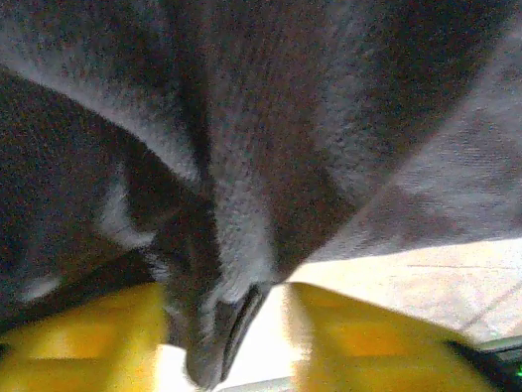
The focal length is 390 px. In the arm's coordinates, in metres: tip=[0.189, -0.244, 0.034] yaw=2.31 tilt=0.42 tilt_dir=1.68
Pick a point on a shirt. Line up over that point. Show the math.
Shirt: at (256, 65)
Spot straight below the gripper: (216, 283)
Error right in the image ≈ 0.009 m
Error up in the image ≈ 0.055 m
Image right, in the arm's axes = (cos(yaw), sin(yaw)) = (cos(2.31), sin(2.31)) = (-0.674, 0.739)
Image up, in the arm's axes = (-sin(yaw), cos(yaw)) = (-0.739, -0.674)
Move = error right × image right + error up × image up = 0.009 × (-0.674, 0.739) + 0.055 × (-0.739, -0.674) = (-0.047, -0.030) m
Goal = tip + move = (0.189, -0.244) + (-0.047, -0.030) = (0.142, -0.274) m
Distance to move = √((-0.047)² + (-0.030)²) = 0.056 m
Lined up to begin with (within 0.02 m)? 0.056 ≥ 0.02, so no
